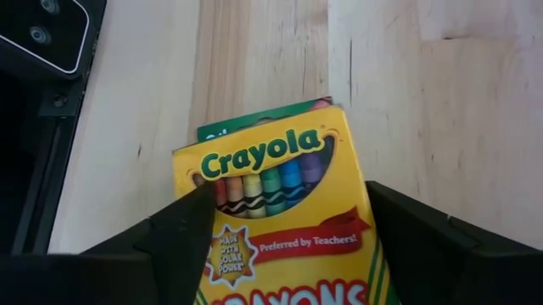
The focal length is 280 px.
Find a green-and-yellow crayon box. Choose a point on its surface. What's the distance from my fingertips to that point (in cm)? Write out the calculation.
Where the fingertips would meet: pixel (297, 198), depth: about 10.9 cm
Green-and-yellow crayon box: pixel (297, 252), depth: about 8.8 cm
Ahead = object depth - fingertip depth = 8.8 - 10.9 = -2.1 cm
Right of the fingertips: about -0.2 cm
Down from the fingertips: about 1.4 cm
Distance = sqrt(ahead^2 + right^2 + down^2) = sqrt((-2.1)^2 + (-0.2)^2 + 1.4^2) = 2.5 cm
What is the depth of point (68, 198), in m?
0.14
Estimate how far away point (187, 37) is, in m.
0.15
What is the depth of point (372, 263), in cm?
8.5
